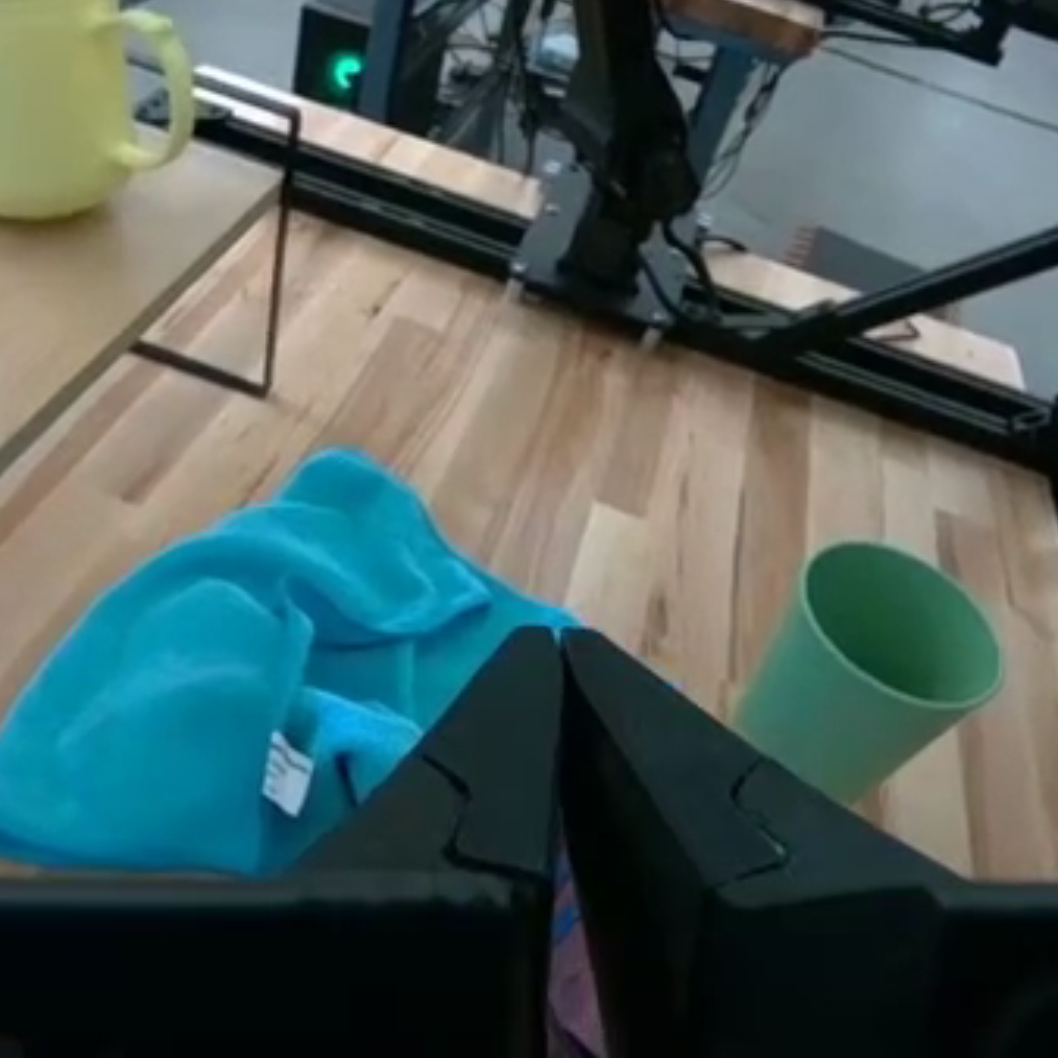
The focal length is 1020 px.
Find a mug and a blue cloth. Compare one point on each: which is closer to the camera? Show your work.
Mug: pixel (4, 35), depth ≈ 36.3 cm
Blue cloth: pixel (308, 624), depth ≈ 41.6 cm
Comparison: 36.3 < 41.6
Closer: mug
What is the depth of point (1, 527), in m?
0.491
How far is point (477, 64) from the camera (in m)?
2.533
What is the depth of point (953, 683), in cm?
42.5
